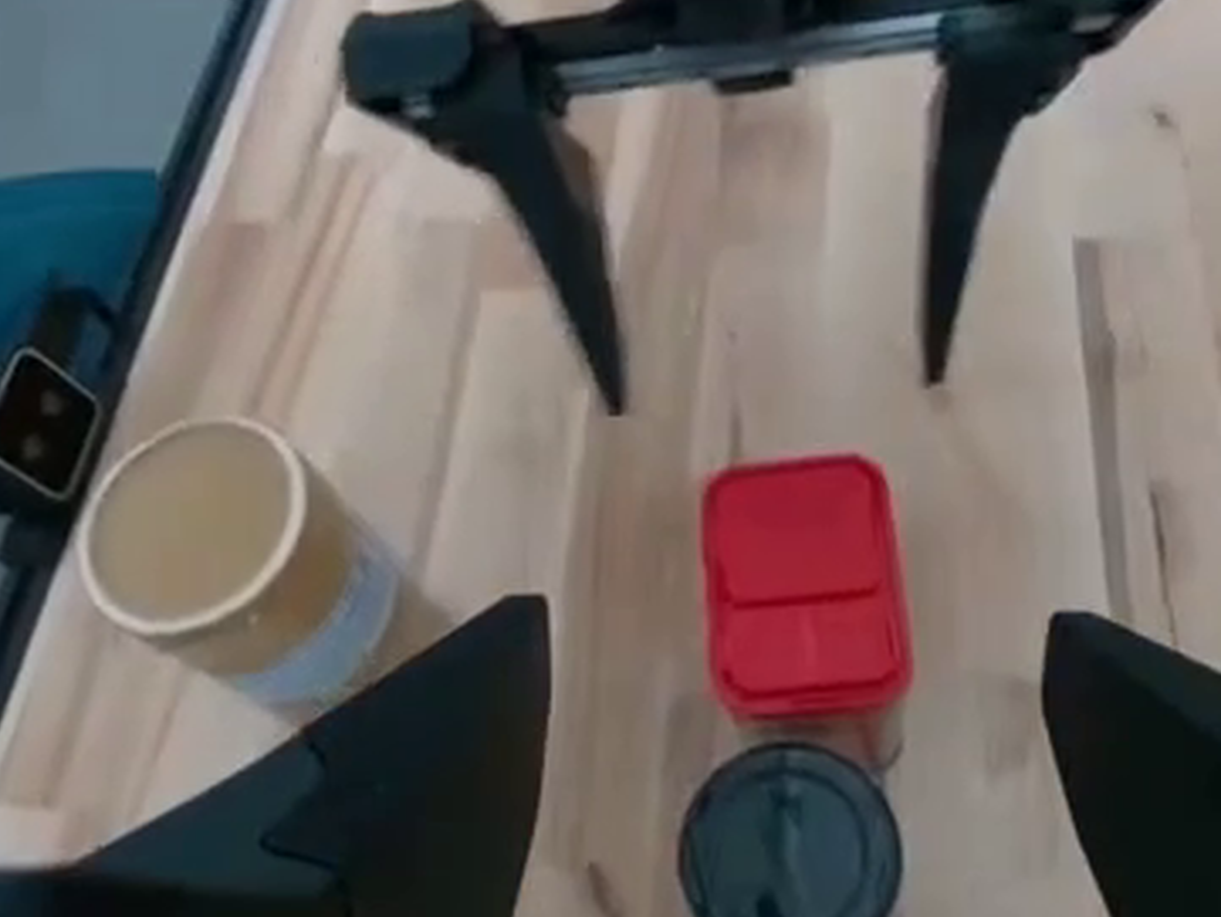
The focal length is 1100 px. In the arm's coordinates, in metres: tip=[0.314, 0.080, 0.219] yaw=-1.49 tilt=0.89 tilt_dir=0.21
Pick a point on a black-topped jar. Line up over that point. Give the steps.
Black-topped jar: at (789, 830)
Where the gripper would land: (856, 867)
Error right in the picture ≈ -0.012 m
Error up in the picture ≈ 0.007 m
Picture right, in the arm's axes = (cos(yaw), sin(yaw)) = (cos(-1.49), sin(-1.49)) = (0.081, -0.997)
Picture up, in the arm's axes = (-sin(yaw), cos(yaw)) = (0.997, 0.081)
Move = error right × picture right + error up × picture up = -0.012 × (0.081, -0.997) + 0.007 × (0.997, 0.081) = (0.006, 0.013) m
Goal = tip + move = (0.314, 0.080) + (0.006, 0.013) = (0.320, 0.093) m
Length of the move = √(0.006² + 0.013²) = 0.014 m
Lined up already (within 0.02 m)? 0.014 < 0.02, so yes
